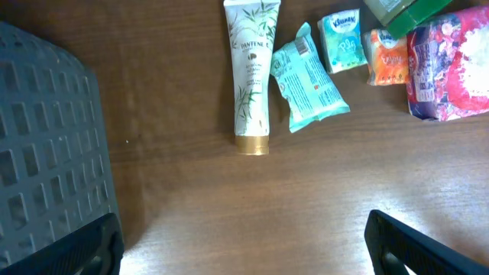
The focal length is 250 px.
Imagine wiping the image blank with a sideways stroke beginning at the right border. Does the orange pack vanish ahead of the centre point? Yes.
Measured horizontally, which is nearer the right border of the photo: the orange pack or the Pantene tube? The orange pack.
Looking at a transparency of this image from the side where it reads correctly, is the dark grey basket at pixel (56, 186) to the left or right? Left.
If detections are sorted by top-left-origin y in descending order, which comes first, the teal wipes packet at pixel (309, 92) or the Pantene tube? The teal wipes packet.
